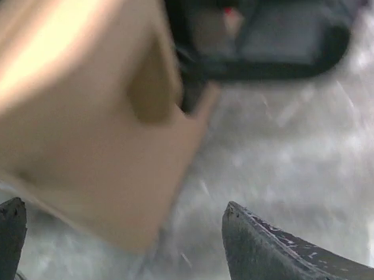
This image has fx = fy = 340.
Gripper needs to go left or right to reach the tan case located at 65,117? left
